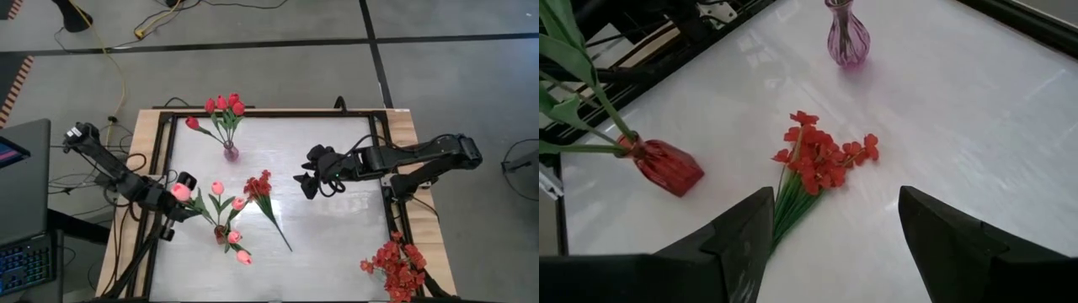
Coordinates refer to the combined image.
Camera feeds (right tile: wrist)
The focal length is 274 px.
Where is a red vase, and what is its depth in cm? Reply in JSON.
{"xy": [665, 165], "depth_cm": 36.1}
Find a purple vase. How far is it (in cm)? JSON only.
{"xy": [846, 42], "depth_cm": 38.3}
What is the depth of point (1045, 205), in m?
0.279
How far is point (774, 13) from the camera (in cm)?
55.7
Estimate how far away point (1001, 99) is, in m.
0.345
